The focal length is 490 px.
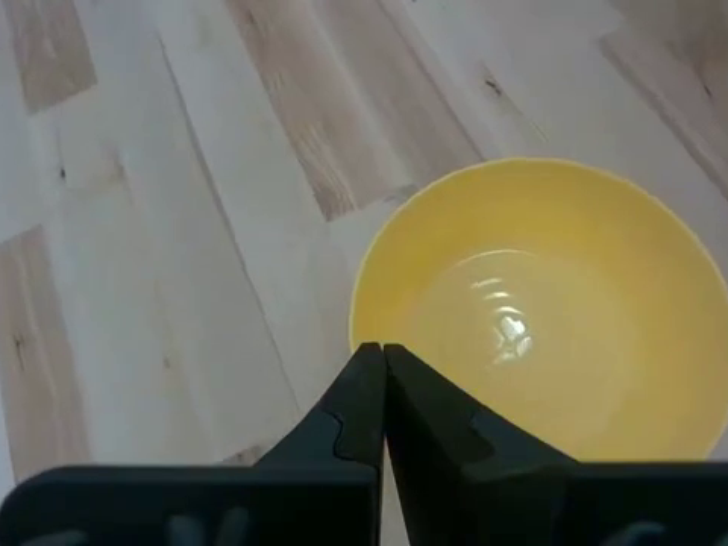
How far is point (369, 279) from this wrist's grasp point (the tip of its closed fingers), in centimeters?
6.9

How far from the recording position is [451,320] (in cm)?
20.6

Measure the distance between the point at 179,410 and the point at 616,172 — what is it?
221 millimetres

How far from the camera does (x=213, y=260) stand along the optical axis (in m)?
0.235

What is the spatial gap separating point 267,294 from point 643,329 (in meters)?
0.152

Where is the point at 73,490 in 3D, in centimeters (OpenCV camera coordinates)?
(-2.1, 1.6, 3.5)

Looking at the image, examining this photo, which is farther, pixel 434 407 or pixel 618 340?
pixel 618 340

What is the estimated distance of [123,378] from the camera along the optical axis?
0.221 metres

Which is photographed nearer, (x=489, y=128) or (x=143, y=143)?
(x=489, y=128)

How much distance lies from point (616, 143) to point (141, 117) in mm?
243

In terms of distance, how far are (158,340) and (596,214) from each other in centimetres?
19.2

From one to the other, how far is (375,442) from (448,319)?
0.477ft

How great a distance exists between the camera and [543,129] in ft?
0.772

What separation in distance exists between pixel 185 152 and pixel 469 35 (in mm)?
160

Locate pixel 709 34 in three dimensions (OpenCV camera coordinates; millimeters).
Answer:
(162, -112, 241)

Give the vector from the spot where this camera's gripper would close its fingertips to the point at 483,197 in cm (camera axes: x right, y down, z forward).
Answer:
(4.1, -4.8, 8.1)

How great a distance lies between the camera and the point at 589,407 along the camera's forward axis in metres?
0.187

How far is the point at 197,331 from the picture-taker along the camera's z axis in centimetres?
22.4

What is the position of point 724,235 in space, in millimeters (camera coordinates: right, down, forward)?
(148, -15, 210)

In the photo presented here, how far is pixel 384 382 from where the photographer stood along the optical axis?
0.085 meters

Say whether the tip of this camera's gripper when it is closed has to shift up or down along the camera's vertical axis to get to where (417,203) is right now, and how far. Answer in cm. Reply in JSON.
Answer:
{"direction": "up", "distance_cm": 4.4}

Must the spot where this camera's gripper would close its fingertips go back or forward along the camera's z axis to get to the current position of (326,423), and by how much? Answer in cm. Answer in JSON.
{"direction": "back", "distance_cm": 4.1}

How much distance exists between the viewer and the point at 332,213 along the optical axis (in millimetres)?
235

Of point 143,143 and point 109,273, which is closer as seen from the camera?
point 109,273

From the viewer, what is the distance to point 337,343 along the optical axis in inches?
8.45

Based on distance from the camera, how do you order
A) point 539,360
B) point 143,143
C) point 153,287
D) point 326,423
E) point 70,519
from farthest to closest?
1. point 143,143
2. point 153,287
3. point 539,360
4. point 326,423
5. point 70,519

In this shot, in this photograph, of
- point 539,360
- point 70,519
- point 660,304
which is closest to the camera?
point 70,519
